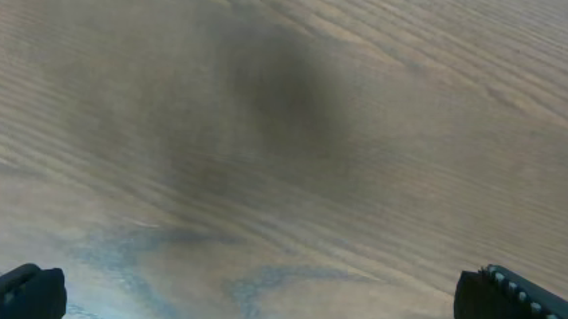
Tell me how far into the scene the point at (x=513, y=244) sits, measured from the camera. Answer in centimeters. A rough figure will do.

Somewhere near 36 centimeters.

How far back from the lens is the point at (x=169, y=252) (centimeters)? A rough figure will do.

I'd say 30 centimeters.

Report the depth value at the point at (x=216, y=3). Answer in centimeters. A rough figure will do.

Roughly 36 centimeters from the viewpoint.

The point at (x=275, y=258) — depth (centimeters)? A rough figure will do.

I'd estimate 31 centimeters.

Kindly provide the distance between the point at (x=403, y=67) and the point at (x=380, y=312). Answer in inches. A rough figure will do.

That's roughly 8 inches.

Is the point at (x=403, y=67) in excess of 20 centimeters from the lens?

yep

